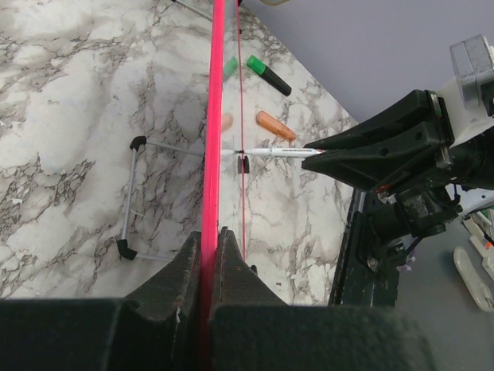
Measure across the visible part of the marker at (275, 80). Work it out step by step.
Real size ≈ 10.5 cm
Edge pixels: (249, 59), (290, 93)
Size in pixels = √((290 - 249)² + (93 - 59)²) = 53 px
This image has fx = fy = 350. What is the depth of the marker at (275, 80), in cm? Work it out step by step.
Depth = focal length · real size / size in pixels = 350 · 10.5 / 53 = 69.3 cm
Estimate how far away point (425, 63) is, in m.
0.711
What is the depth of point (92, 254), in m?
0.342
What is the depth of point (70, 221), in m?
0.343
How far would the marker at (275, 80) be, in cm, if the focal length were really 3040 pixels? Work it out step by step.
Depth = focal length · real size / size in pixels = 3040 · 10.5 / 53 = 602.3 cm
